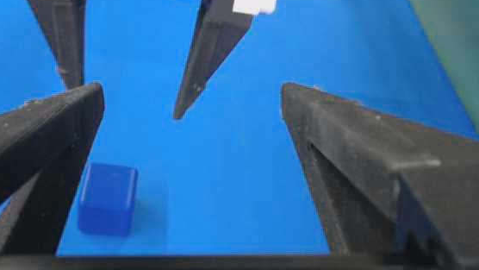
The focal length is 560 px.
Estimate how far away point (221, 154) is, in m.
0.52
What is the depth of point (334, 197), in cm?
12.4
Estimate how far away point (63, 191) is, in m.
0.13
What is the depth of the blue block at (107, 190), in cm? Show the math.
Real span ≈ 5.1 cm
Edges: (103, 233), (111, 165)
Apparent span = √((111 - 103)² + (233 - 165)²) = 68 px
Depth = focal length × real span / apparent span = 560 × 5.1 / 68 = 42.0 cm
